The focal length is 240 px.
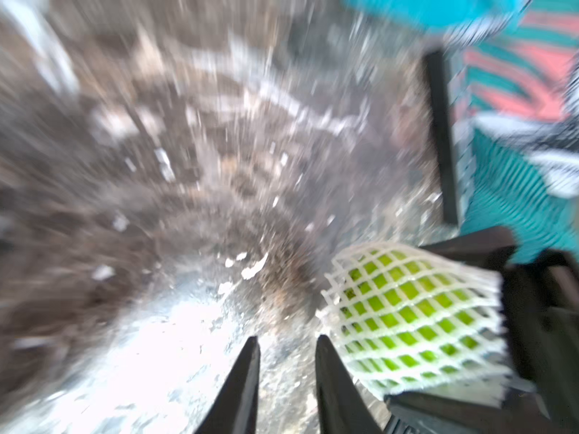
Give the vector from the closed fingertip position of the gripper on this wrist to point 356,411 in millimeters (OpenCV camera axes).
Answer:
(18, -3, -34)

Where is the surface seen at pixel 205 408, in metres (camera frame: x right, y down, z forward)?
(-0.047, 0.100, 0.138)

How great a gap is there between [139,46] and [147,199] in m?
0.066

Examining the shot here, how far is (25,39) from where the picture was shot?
0.085 meters

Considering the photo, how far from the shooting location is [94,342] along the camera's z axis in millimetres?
102

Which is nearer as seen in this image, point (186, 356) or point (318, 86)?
point (186, 356)

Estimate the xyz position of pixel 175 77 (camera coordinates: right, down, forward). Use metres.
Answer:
(-0.058, -0.067, 0.122)

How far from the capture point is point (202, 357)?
0.135 metres

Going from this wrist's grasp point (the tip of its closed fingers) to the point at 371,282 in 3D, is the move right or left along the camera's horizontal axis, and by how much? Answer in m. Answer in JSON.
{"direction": "right", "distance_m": 0.048}

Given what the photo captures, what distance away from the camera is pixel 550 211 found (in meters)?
0.494

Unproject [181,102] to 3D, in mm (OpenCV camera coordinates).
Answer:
(-56, -56, 124)

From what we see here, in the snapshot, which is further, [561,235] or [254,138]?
[561,235]

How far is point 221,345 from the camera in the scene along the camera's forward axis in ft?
0.472

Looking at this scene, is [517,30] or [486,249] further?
[517,30]

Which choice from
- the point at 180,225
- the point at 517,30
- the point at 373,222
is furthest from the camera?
the point at 517,30

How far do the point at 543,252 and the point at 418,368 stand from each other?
0.113 m

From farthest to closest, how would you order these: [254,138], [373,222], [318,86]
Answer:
[373,222]
[318,86]
[254,138]

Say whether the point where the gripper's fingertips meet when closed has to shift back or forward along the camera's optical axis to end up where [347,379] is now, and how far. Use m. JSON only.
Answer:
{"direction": "back", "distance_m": 0.024}

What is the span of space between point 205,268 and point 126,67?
9.8cm

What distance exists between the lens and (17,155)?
85 millimetres

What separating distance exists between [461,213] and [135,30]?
51.7 cm

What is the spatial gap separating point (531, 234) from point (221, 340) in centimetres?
66.8

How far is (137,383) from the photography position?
0.114 meters

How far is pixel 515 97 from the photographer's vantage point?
49.1 cm

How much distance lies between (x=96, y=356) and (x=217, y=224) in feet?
0.246

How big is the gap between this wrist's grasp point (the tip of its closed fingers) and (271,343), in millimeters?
83

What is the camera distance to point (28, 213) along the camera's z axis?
0.087 meters
